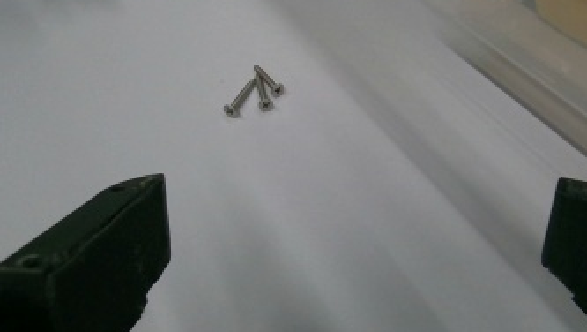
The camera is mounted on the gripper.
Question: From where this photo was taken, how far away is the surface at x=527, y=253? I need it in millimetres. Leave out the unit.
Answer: 137

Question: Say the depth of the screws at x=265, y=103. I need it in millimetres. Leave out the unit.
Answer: 180

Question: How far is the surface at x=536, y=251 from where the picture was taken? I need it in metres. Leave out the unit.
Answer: 0.137

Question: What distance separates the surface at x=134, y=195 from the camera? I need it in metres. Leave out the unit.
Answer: 0.078

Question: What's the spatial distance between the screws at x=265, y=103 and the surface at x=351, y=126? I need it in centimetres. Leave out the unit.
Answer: 4.2

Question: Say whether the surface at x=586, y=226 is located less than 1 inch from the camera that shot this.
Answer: no

